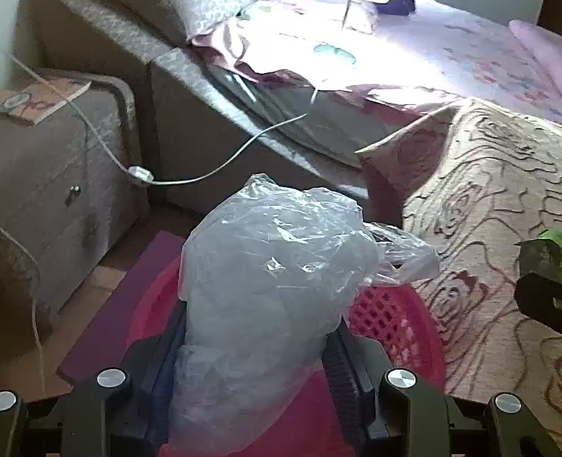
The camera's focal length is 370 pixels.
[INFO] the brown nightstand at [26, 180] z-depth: 56 centimetres
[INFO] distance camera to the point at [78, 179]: 69 centimetres
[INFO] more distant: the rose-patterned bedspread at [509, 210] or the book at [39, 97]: the book
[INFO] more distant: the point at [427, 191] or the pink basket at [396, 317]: the point at [427, 191]
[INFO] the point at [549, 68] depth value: 111 centimetres
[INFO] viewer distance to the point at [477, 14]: 272 centimetres
